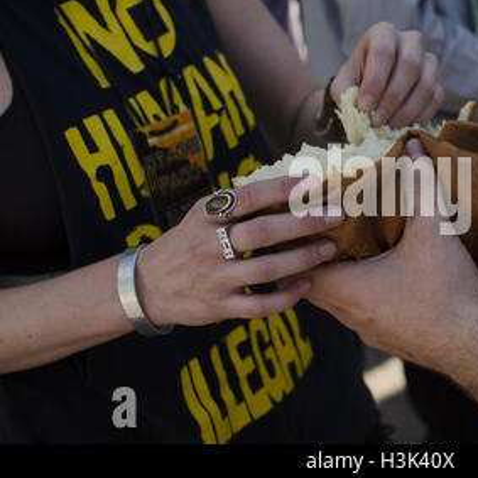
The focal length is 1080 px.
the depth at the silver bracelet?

~0.813 m

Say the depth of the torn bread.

~0.912 m

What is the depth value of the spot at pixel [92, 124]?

~0.852 m

